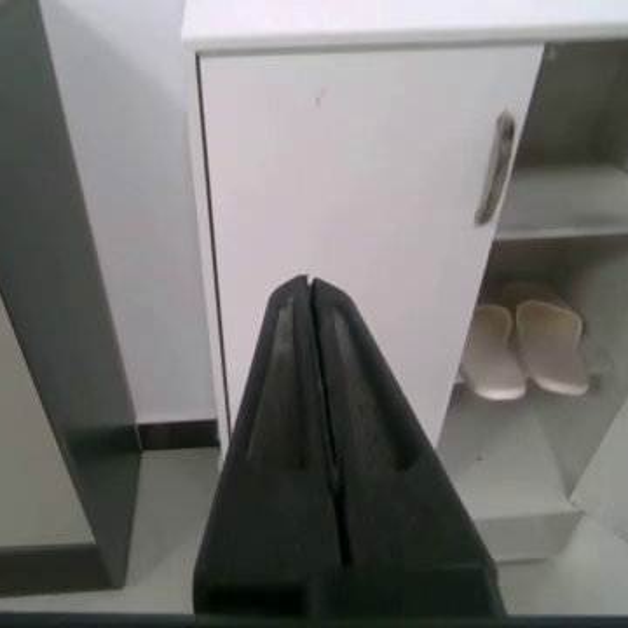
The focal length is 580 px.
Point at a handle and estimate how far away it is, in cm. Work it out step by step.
Position in the image: (506, 124)
Opposite edges: (485, 224), (510, 113)
Apparent size = sqrt((510 - 485)^2 + (224 - 113)^2) = 114 px
True size ≈ 8.6 cm
Distance = focal length * true size / apparent size = 580 * 8.6 / 114 = 43.8 cm
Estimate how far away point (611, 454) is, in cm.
67.1
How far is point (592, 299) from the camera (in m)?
0.702
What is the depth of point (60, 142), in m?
0.615
